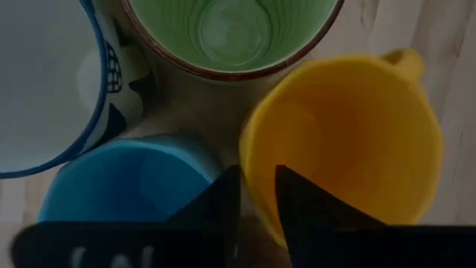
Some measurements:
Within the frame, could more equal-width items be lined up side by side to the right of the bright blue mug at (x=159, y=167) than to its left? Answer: Yes
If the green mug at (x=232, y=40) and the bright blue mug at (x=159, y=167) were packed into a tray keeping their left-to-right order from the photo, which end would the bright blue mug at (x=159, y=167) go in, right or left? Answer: Left
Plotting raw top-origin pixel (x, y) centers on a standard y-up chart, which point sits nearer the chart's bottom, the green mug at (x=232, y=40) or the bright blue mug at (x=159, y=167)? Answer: The green mug
